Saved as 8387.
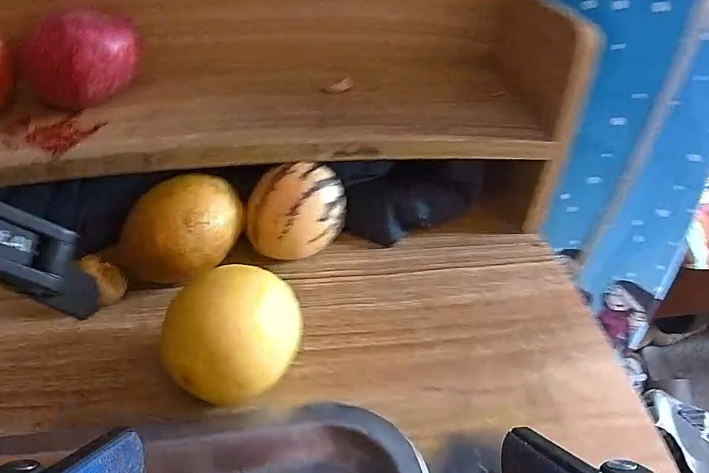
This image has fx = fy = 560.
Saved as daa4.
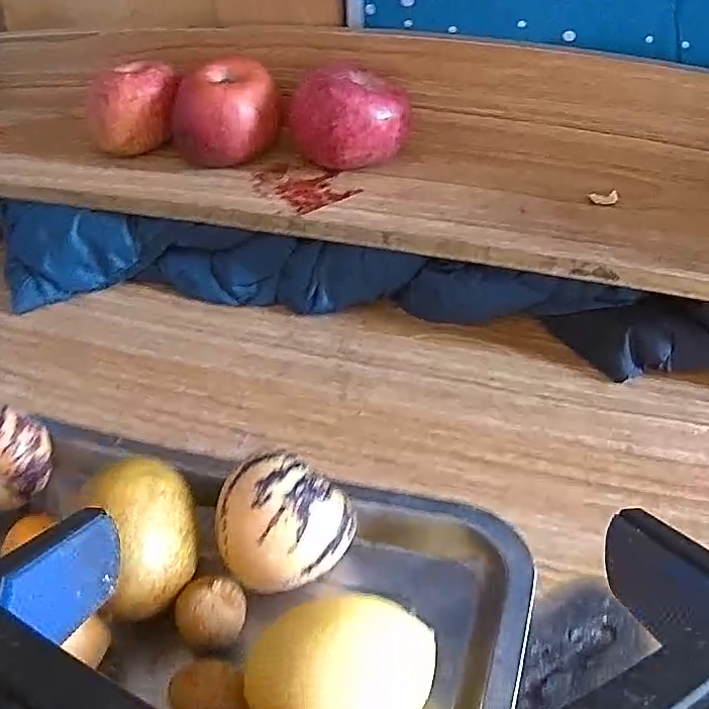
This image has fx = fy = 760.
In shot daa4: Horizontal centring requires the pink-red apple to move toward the right.
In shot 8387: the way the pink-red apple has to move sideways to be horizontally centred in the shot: right.
